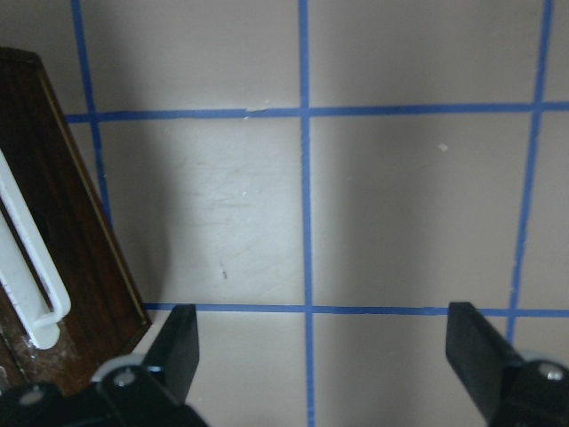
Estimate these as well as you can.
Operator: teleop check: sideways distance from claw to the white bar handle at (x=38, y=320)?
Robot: left 22.2 centimetres
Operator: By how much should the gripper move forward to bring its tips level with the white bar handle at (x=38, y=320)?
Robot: 16.0 centimetres
